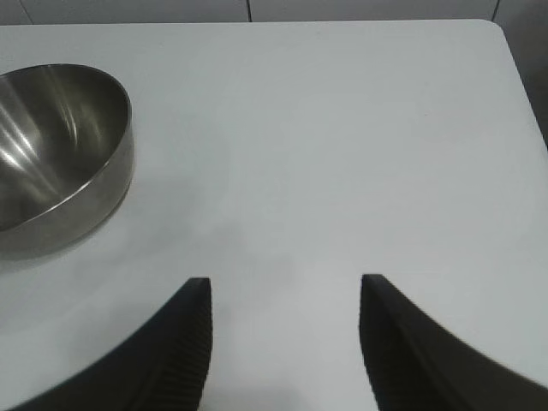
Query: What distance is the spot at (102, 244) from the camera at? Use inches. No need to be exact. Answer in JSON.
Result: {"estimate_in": 15}
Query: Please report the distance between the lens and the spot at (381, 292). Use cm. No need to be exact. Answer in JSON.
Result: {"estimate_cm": 10}
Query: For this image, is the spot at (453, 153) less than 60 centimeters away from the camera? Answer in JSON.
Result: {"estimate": true}
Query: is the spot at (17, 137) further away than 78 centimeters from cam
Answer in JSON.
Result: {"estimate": false}
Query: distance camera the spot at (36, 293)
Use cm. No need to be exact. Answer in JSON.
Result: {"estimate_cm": 35}
